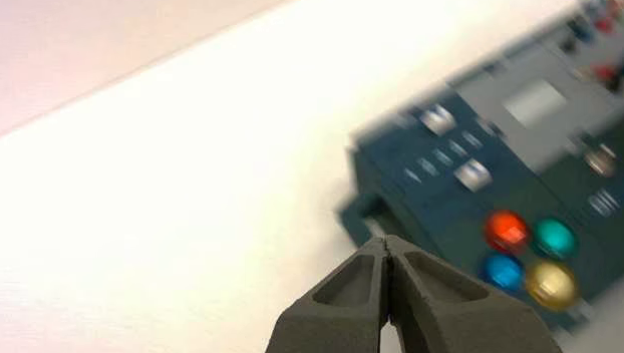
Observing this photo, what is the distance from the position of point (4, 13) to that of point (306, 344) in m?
0.520

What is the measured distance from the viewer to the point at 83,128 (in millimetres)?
525

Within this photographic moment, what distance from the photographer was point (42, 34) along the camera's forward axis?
1.585 ft

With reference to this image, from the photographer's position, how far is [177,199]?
463 mm

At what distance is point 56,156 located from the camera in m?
0.511

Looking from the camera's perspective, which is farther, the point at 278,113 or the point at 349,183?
the point at 278,113

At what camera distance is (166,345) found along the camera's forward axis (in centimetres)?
39.5

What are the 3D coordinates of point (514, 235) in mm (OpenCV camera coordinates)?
(144, 42, 296)

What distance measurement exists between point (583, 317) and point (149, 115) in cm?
47.1

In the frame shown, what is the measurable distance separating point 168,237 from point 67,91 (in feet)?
0.773

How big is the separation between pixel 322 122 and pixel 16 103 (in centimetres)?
34.8

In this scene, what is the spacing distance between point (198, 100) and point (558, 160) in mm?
386

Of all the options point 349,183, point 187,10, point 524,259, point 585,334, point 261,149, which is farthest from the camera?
point 187,10

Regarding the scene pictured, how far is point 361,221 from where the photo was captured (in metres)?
0.331

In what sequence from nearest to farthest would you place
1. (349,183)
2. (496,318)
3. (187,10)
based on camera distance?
1. (496,318)
2. (349,183)
3. (187,10)

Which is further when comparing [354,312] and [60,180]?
[60,180]

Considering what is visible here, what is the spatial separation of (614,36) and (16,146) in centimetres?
63.9

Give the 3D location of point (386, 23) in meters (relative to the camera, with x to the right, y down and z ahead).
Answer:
(0.094, -0.190, 0.535)

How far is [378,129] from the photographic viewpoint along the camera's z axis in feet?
1.197

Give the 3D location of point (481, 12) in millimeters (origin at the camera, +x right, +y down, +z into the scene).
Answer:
(210, -204, 521)

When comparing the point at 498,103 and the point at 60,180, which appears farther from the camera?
the point at 60,180

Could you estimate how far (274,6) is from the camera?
1.880 feet

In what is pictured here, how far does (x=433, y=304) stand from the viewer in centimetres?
8.5
